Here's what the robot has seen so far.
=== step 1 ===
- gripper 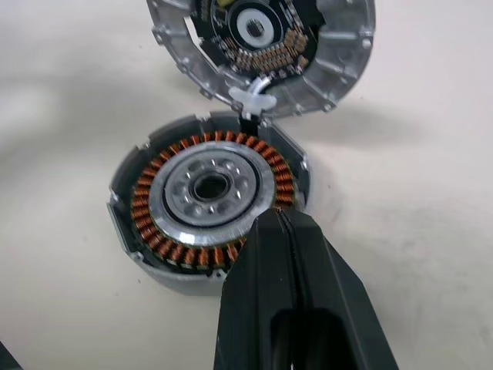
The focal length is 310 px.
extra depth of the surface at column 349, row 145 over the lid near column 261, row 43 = 4.1cm
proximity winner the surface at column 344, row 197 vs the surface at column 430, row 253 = The surface at column 430, row 253
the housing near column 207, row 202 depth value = 13.5cm
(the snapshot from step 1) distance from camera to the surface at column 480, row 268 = 12.1cm
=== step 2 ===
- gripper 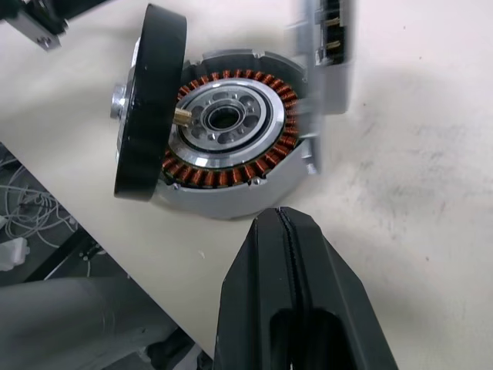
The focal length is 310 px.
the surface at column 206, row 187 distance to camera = 13.0cm
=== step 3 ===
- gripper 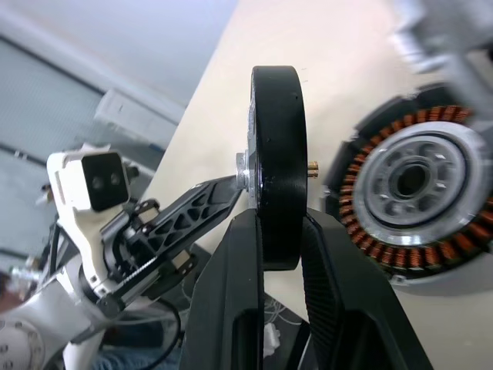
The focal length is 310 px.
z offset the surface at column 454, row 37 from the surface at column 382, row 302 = 4.9cm
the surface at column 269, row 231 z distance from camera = 8.8cm
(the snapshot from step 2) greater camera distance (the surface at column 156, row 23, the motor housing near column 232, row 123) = The motor housing near column 232, row 123
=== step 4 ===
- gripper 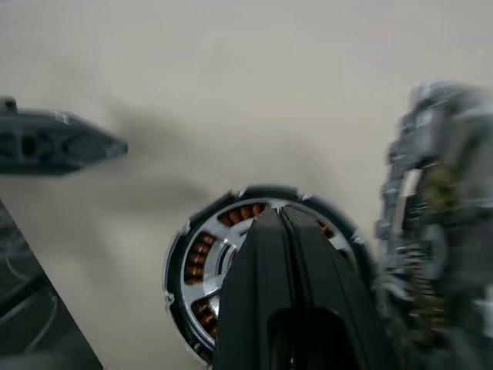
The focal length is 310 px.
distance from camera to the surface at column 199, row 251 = 14.3cm
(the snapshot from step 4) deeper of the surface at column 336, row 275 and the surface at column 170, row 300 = The surface at column 170, row 300
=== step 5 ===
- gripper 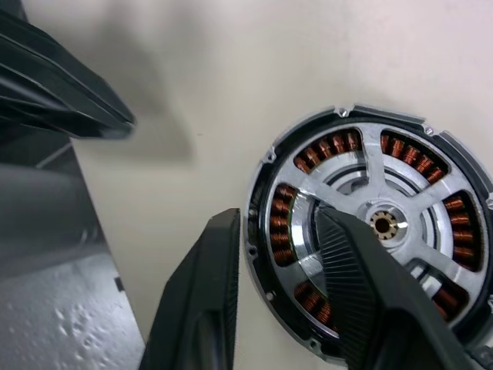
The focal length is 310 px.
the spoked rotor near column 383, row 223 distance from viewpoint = 10.2cm
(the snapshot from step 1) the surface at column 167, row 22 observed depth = 12.9cm
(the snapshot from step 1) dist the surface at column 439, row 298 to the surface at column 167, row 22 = 15.8cm
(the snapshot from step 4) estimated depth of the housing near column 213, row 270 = 14.2cm
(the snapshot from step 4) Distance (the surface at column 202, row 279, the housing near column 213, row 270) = 0.6cm
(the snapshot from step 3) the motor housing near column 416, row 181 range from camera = 13.7cm
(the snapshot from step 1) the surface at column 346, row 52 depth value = 11.4cm
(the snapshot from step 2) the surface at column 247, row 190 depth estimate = 12.6cm
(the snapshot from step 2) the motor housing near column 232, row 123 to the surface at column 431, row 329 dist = 11.5cm
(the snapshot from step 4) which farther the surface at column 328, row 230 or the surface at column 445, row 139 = The surface at column 328, row 230
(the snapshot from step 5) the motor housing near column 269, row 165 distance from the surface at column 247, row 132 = 3.2cm
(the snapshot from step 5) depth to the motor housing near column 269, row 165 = 11.9cm
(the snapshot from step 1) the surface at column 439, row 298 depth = 11.7cm
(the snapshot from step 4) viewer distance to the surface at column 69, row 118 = 14.6cm
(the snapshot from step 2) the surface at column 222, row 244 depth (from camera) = 13.5cm
